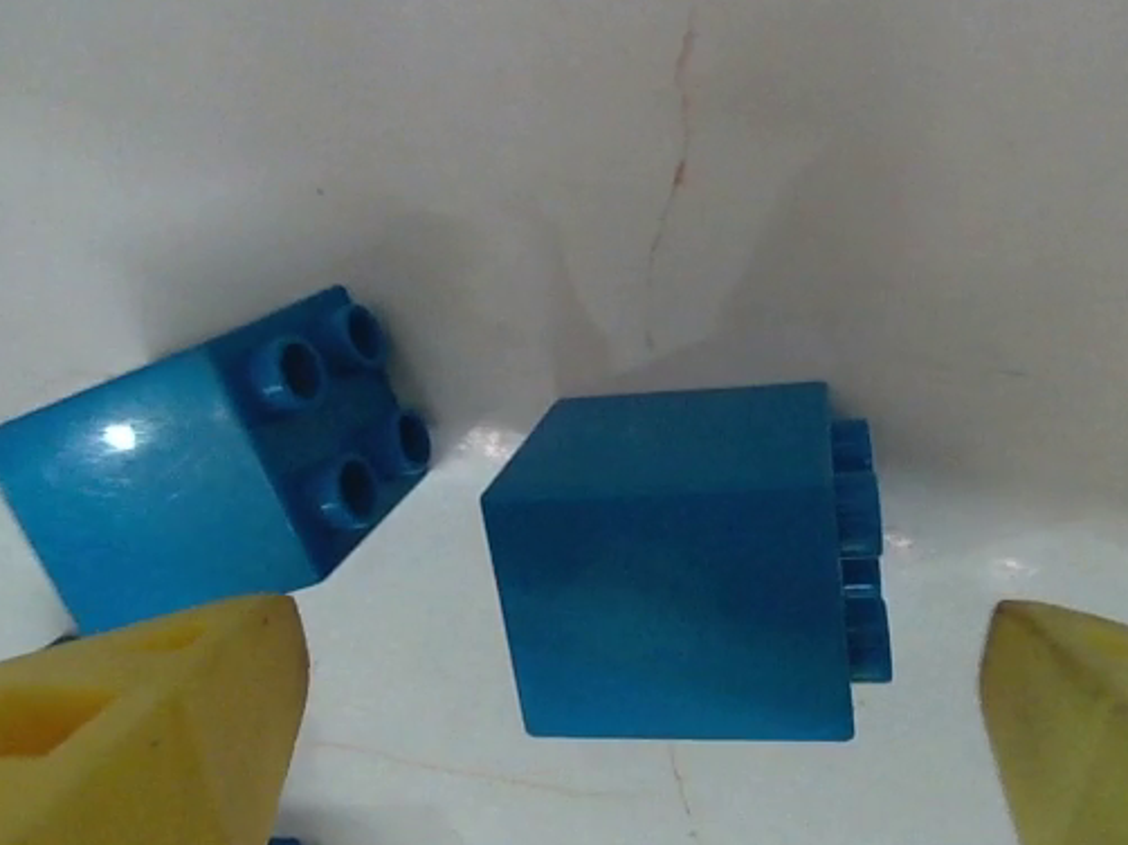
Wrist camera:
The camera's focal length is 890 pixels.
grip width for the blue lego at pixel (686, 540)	4.2 centimeters
